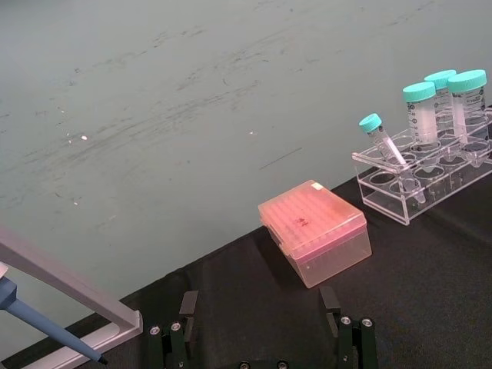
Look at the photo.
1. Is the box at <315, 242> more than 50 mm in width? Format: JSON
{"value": true}
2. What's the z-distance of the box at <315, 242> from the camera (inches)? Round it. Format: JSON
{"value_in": 12}
